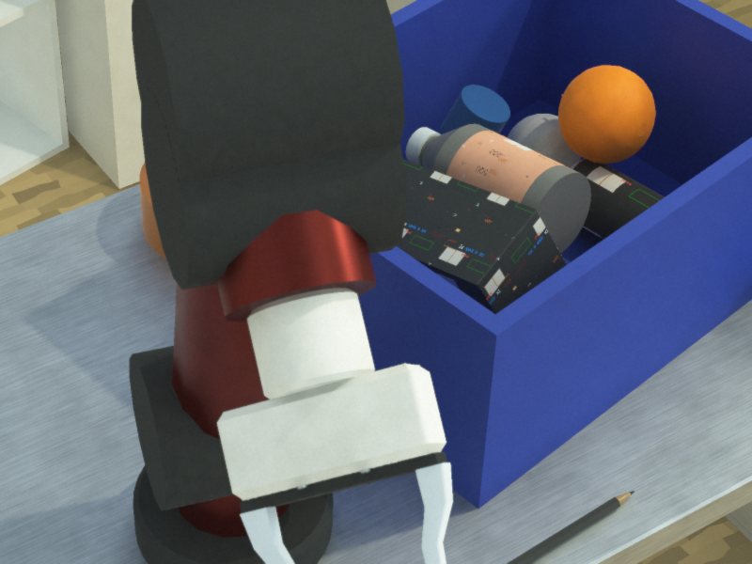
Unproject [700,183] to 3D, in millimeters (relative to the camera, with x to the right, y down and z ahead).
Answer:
(229, -69, 1342)

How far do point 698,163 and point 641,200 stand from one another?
108 mm

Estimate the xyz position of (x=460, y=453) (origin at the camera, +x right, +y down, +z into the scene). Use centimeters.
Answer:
(5.8, 11.9, 132.0)

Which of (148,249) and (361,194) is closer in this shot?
(361,194)

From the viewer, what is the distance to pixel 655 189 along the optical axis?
159.8 centimetres

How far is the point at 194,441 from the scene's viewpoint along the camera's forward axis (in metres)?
1.186

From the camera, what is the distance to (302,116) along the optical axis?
90.9cm

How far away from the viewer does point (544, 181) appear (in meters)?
1.379

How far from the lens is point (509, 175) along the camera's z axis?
1.393m

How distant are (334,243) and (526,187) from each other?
1.525ft

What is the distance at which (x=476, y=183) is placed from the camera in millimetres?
1407

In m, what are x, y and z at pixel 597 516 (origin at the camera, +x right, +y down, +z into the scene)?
(0.154, 0.163, 1.326)

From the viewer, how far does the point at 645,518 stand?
1335mm

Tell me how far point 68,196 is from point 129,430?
63.93 inches

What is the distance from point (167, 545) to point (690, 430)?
1.313 ft

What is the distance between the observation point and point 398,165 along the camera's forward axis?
37.08 inches

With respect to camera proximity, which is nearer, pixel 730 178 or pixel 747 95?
pixel 730 178

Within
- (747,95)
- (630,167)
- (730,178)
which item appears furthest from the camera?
(630,167)

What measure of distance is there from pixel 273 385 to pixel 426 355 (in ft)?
1.182

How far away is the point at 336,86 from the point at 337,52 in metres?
0.017

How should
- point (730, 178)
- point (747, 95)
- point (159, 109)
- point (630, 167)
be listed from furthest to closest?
1. point (630, 167)
2. point (747, 95)
3. point (730, 178)
4. point (159, 109)

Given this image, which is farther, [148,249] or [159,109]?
[148,249]

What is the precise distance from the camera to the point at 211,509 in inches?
49.20
